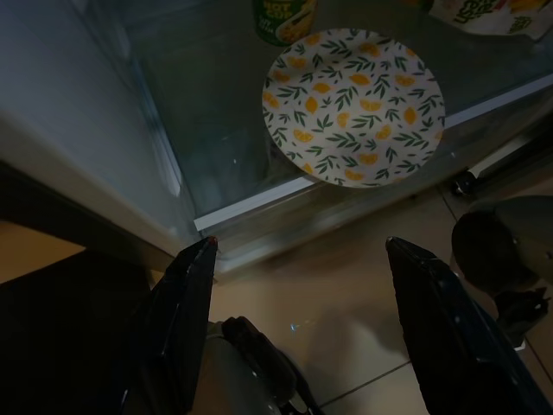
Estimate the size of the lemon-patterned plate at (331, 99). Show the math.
Real size ≈ 13.0 cm
Edge pixels: (268, 75), (438, 140)
Size in pixels = √((438 − 268)² + (140 − 75)²) = 182 px
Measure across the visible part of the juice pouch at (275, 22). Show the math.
Real size ≈ 4.1 cm
Edge pixels: (255, 22), (311, 22)
Size in pixels = 311 − 255 = 56 px
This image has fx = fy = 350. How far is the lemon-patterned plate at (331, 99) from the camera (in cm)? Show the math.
Depth = focal length × real size ÷ size in pixels = 350 × 13.0 ÷ 182 = 25.0 cm
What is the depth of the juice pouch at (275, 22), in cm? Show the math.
Depth = focal length × real size ÷ size in pixels = 350 × 4.1 ÷ 56 = 25.6 cm
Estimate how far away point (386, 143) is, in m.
0.24
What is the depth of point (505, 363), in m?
0.06
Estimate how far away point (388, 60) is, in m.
0.26
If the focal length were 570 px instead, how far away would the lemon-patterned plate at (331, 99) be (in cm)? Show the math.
Depth = focal length × real size ÷ size in pixels = 570 × 13.0 ÷ 182 = 40.7 cm
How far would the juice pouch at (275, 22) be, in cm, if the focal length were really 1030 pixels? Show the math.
Depth = focal length × real size ÷ size in pixels = 1030 × 4.1 ÷ 56 = 75.4 cm
